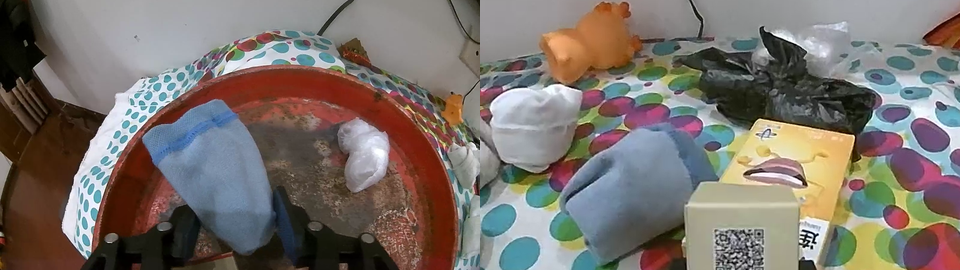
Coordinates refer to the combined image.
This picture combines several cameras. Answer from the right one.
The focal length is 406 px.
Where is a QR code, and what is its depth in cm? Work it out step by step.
Pixel: (739, 251)
Edges: (713, 252), (764, 252)
Apparent size = 764 - 713 = 51 px
Physical size ≈ 1.3 cm
Distance = focal length * physical size / apparent size = 406 * 1.3 / 51 = 10.3 cm
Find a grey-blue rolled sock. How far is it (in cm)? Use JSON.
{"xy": [633, 197], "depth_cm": 16.1}
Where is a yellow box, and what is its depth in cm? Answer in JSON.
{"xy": [789, 161], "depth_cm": 17.9}
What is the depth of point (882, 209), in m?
0.19
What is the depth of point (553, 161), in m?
0.22
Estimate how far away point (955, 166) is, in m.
0.21
